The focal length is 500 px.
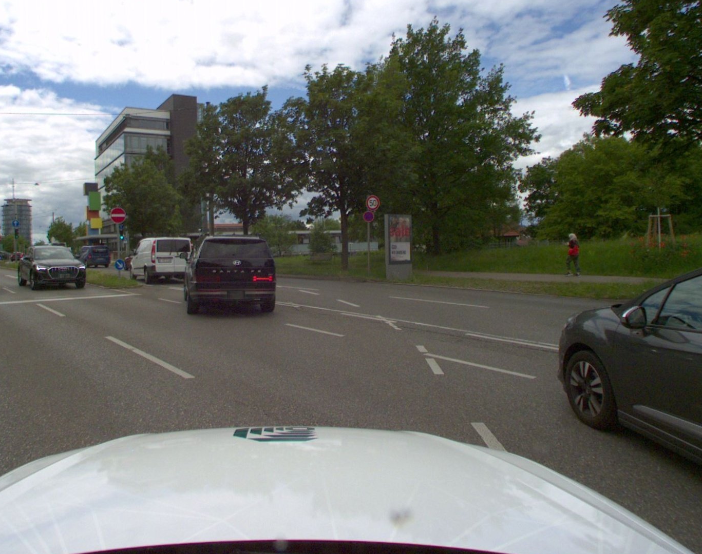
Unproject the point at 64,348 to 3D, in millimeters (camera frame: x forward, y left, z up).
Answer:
(6812, 4213, -1051)

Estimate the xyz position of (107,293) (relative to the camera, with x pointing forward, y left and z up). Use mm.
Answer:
(15429, 8093, -551)

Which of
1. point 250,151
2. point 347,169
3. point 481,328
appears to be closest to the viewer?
point 481,328

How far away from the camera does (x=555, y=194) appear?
56141 millimetres

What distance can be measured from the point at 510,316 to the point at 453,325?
1820mm

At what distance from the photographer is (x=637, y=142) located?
51.6 feet

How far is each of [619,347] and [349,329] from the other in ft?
16.5

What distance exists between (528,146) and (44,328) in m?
25.5

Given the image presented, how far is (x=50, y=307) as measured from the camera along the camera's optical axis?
11368mm

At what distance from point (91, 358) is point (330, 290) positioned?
10389 mm

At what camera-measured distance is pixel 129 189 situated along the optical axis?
38.3 meters

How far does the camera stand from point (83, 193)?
239 feet

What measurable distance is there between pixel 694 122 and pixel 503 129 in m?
15.4

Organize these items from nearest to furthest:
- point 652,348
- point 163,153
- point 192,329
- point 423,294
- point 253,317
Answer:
point 652,348 < point 192,329 < point 253,317 < point 423,294 < point 163,153

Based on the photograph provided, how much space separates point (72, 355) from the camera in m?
6.30

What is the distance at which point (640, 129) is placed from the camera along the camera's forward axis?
1483cm

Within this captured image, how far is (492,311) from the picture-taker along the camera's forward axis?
1154 centimetres

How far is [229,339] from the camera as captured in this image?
24.9 ft

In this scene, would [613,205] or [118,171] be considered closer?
[118,171]

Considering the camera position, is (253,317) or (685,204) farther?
(685,204)

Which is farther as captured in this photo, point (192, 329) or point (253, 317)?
point (253, 317)

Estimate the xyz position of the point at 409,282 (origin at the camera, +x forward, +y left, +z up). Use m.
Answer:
(18.72, -1.94, -0.17)

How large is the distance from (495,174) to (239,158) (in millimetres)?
12866
